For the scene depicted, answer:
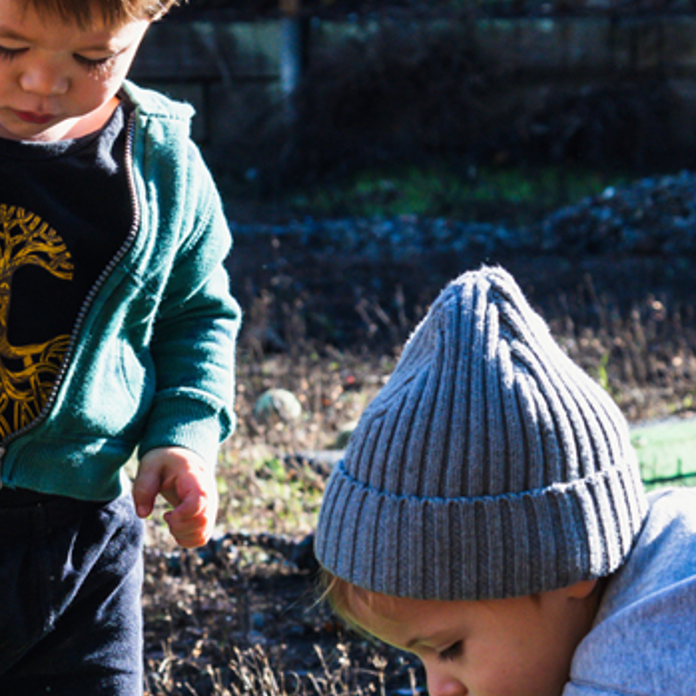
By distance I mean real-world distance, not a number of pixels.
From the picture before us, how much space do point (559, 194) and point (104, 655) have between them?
32.4 feet

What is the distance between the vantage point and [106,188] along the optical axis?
2.36 meters

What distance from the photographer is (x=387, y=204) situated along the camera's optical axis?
1213 centimetres

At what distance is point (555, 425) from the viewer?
6.08 ft

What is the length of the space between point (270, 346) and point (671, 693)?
655cm

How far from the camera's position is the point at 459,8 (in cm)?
1285

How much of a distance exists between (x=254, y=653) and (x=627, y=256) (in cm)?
661

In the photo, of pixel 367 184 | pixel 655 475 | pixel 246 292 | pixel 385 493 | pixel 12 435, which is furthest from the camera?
pixel 367 184

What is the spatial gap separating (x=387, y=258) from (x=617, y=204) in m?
1.56

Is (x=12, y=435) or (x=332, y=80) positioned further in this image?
(x=332, y=80)

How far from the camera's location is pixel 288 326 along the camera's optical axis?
339 inches

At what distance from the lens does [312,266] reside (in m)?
10.2

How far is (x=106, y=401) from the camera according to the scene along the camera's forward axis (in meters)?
2.36

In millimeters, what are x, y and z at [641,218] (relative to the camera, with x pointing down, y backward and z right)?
(-736, -10992, 1673)

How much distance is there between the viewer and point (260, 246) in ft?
35.4

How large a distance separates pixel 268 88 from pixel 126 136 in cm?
1082

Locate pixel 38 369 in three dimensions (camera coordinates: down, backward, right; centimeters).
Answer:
(3, -230, -37)

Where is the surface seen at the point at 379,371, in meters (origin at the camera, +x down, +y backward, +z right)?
(0.10, -7.72, 0.13)

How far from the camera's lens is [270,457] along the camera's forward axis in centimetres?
613

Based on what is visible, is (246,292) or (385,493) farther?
(246,292)

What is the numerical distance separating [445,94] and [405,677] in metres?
8.70

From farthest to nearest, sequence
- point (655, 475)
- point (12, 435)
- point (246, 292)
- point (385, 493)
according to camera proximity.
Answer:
point (246, 292) > point (655, 475) > point (12, 435) > point (385, 493)

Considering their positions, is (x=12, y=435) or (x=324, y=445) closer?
(x=12, y=435)
